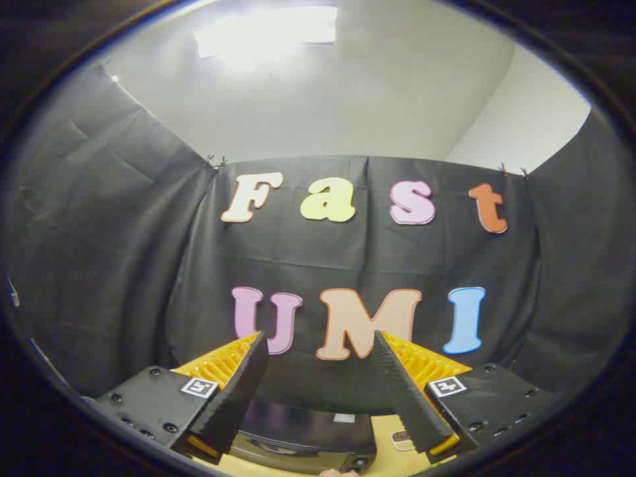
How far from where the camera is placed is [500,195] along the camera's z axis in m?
0.768

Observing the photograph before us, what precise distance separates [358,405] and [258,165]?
54.00 inches

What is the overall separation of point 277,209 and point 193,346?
800 millimetres

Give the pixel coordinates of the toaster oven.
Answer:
(309, 430)

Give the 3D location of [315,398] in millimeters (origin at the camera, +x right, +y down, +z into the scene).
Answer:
(-18, 686, 600)

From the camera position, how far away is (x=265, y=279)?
805 millimetres

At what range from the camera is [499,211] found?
73.9 centimetres

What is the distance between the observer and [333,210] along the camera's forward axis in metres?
0.874

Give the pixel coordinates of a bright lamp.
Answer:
(265,30)

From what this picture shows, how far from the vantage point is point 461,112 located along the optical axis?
4.991 feet

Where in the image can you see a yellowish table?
(391,456)

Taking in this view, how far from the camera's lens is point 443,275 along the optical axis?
2.284ft

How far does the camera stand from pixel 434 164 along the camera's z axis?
915 mm

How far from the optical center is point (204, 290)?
0.816 meters

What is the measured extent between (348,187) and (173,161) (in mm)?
878

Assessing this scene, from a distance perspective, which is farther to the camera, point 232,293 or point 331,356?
point 232,293

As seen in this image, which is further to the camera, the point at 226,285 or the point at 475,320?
the point at 226,285

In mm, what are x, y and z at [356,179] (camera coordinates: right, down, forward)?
(171, -306, 929)

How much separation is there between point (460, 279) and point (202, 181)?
53.28 inches
